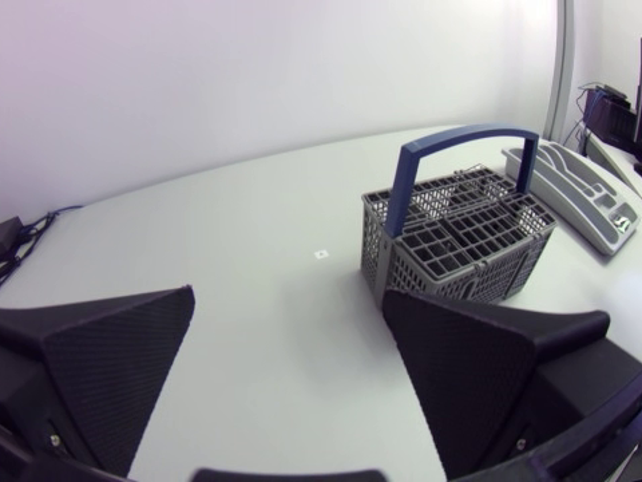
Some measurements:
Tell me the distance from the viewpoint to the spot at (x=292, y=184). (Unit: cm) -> around 60.2cm
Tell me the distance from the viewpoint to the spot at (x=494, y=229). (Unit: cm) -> around 28.8cm
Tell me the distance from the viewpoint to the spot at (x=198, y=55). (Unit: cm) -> around 51.4cm
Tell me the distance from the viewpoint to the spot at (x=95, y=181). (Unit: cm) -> around 57.3cm
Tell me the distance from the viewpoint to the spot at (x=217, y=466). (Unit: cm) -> around 21.9cm
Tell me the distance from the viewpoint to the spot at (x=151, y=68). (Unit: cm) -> around 48.7cm
